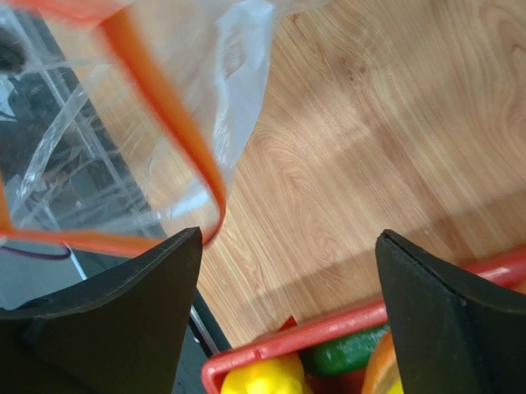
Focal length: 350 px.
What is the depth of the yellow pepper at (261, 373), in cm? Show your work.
True size ≈ 6.6 cm
Endpoints: (228, 373), (304, 373)
Apparent size = 304 − 228 = 76 px
Distance from the camera = focal length × true size ÷ apparent size = 350 × 6.6 ÷ 76 = 30.4 cm
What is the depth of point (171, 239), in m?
0.13
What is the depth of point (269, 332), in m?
0.37
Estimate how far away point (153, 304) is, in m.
0.10
